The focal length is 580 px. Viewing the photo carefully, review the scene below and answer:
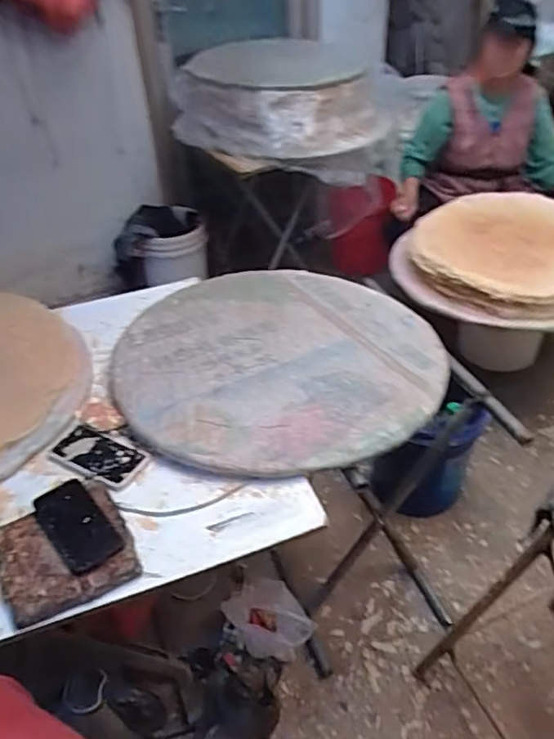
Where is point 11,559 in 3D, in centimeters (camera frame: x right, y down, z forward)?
(-36.8, 26.3, 79.8)

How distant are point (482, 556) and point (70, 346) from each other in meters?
1.191

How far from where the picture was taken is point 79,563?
2.575ft

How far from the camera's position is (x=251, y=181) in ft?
7.162

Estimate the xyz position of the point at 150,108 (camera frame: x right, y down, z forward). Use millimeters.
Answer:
(-520, -1075, 2371)

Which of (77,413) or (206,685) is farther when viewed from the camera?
(206,685)

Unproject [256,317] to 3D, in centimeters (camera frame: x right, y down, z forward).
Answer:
(-4.5, -11.2, 124.8)

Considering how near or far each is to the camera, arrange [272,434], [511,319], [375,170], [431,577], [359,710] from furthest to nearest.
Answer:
[375,170] → [511,319] → [431,577] → [359,710] → [272,434]

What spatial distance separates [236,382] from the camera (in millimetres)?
1054

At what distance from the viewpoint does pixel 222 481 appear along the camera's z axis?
0.908m

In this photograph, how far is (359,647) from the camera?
1.382 metres

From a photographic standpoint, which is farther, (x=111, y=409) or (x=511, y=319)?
(x=511, y=319)

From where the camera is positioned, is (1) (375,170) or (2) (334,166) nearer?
(2) (334,166)

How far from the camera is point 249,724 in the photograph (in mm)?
1240

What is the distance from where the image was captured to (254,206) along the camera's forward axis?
2.280 metres

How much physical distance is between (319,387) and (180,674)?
0.729 m

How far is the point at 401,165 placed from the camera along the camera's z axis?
2.302 m

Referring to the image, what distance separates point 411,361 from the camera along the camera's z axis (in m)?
1.123

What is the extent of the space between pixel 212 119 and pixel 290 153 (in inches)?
18.05

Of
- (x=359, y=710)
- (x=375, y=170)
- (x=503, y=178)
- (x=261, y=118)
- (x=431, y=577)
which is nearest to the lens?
(x=359, y=710)

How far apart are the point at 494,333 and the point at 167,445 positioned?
1258 mm

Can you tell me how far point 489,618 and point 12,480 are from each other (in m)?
1.088

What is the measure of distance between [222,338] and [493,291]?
895 millimetres
